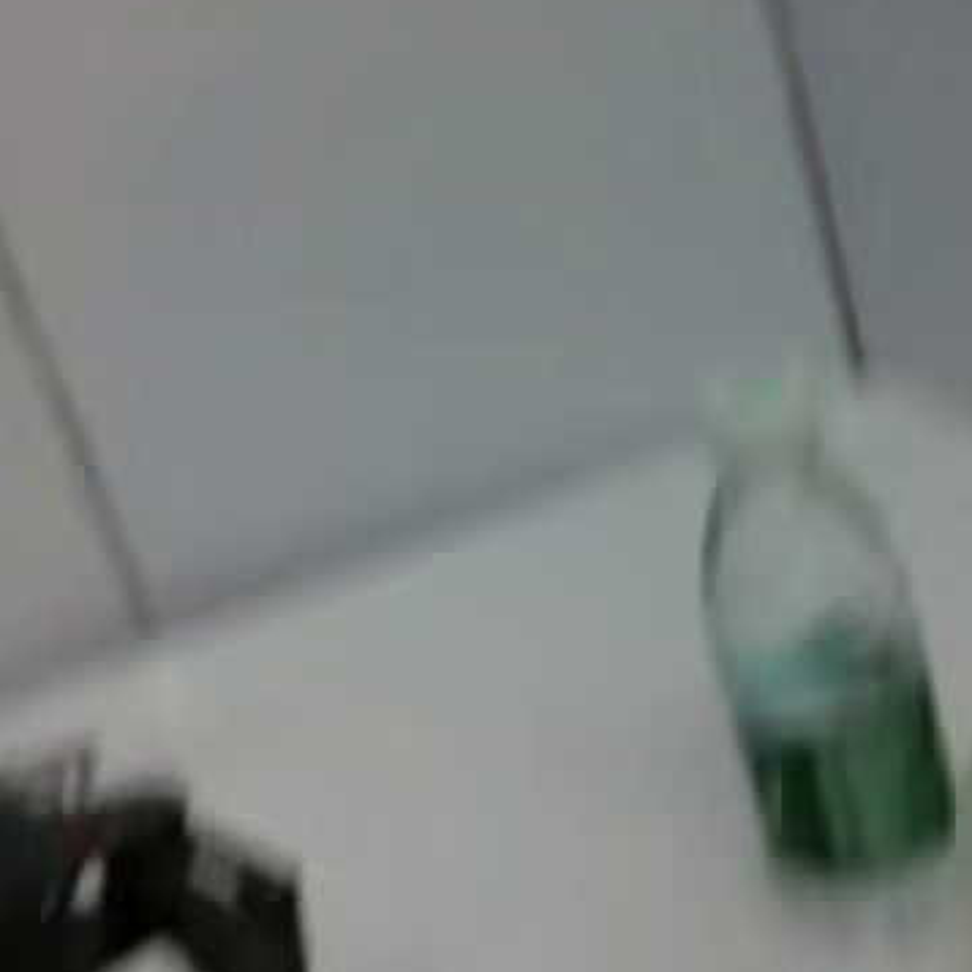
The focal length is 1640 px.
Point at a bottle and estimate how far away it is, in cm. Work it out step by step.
Position in the image: (820, 660)
Endpoints: (715, 658), (915, 604)
Size in the image = sqrt((915 - 715)^2 + (658 - 604)^2) = 207 px
True size ≈ 5.8 cm
Distance from the camera = focal length * true size / size in the image = 1640 * 5.8 / 207 = 46.0 cm
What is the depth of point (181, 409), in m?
0.812
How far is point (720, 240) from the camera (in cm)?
89.0
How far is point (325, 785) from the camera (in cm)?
64.6
